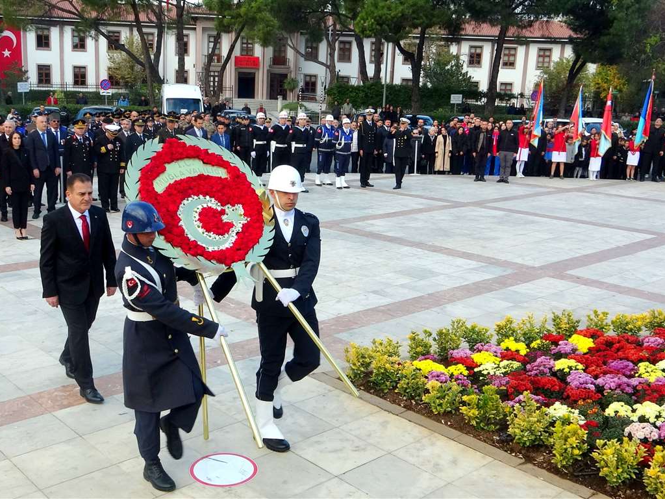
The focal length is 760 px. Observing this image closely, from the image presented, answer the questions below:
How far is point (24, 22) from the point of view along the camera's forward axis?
122ft

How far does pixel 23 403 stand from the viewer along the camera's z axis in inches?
236

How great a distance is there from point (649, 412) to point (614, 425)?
1.17 feet

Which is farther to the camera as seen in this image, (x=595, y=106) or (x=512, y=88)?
(x=512, y=88)

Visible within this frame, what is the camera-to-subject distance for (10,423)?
18.4ft

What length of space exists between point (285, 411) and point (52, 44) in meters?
58.9

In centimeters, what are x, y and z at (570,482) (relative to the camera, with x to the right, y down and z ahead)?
(158, 154, 511)

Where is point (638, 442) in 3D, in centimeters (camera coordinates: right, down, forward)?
(205, 129, 518)

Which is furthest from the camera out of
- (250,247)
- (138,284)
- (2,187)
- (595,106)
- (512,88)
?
(512,88)

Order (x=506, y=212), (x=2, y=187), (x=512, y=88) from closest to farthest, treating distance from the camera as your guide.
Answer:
(x=2, y=187) → (x=506, y=212) → (x=512, y=88)

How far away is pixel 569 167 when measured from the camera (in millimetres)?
23840

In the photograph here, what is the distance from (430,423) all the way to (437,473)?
2.60ft

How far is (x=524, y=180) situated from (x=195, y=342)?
16790mm

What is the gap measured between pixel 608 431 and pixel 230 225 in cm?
298

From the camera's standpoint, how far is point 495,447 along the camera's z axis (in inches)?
218

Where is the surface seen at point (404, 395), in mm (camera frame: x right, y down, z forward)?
(595, 1213, 6335)

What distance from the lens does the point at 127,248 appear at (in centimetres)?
457

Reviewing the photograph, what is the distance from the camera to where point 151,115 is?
20.8 m

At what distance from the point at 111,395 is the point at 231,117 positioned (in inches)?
1181

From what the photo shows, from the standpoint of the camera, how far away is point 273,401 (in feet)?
18.4

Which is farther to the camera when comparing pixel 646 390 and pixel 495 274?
pixel 495 274

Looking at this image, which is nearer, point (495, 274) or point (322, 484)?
point (322, 484)

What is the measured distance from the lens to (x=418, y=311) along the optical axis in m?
8.92
